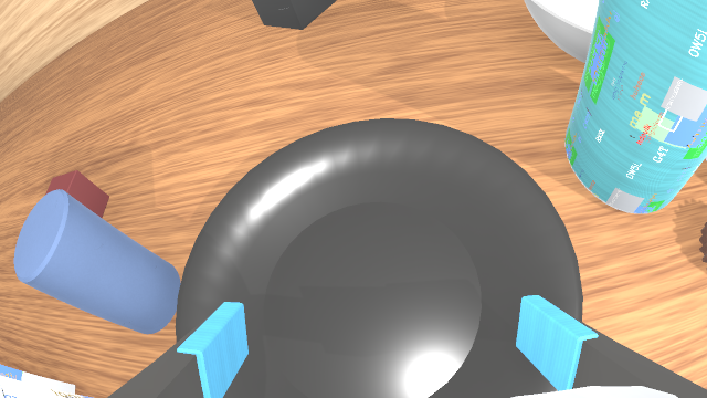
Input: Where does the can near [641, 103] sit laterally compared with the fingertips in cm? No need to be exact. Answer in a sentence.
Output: The side-to-side move that centers the gripper on the can near [641, 103] is 8 centimetres to the right.
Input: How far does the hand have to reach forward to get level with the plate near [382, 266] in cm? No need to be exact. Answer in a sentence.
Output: The remaining forward travel before the fingers are even with the plate near [382, 266] is 4 centimetres.
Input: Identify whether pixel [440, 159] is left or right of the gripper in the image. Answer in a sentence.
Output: In the photo, pixel [440, 159] is found to the right of the gripper.
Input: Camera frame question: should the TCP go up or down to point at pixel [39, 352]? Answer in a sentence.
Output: Pointing the TCP at pixel [39, 352] means moving it in the image down.
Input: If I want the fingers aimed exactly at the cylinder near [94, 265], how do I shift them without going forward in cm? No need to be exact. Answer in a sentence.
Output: To aim the arm at the cylinder near [94, 265], jog it 11 centimetres to the left and 1 centimetre up.
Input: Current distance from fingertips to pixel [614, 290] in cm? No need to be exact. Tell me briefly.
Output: Pixel [614, 290] sits 10 centimetres from the gripper's fingertips.
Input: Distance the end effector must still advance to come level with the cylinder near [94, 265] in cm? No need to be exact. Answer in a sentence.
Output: Depth-wise, along the approach, the cylinder near [94, 265] lies in front of the fingers by 1 centimetre.
